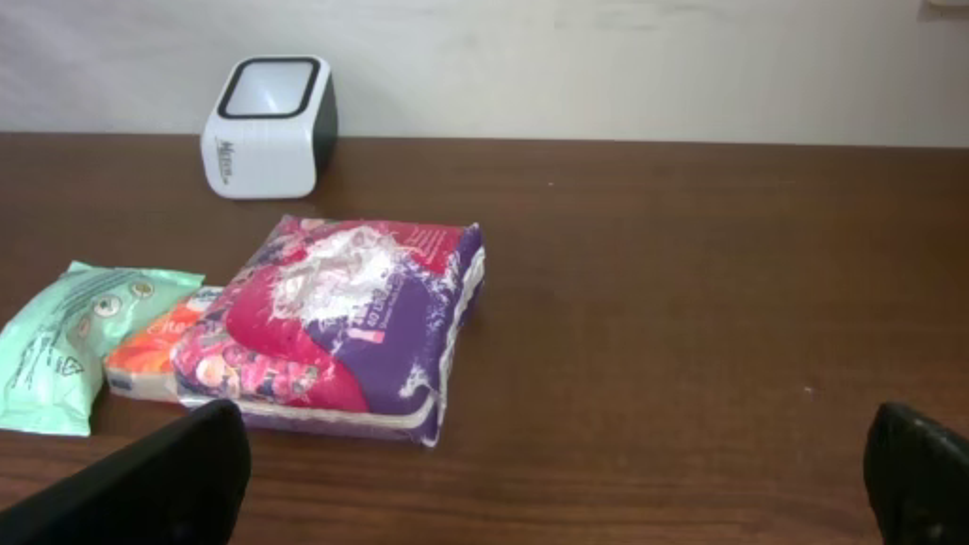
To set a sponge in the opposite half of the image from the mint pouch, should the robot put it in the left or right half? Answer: Right
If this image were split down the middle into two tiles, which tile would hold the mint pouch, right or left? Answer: Left
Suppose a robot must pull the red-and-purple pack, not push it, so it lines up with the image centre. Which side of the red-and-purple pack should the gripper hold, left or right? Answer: Right
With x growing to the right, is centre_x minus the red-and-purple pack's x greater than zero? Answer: Yes
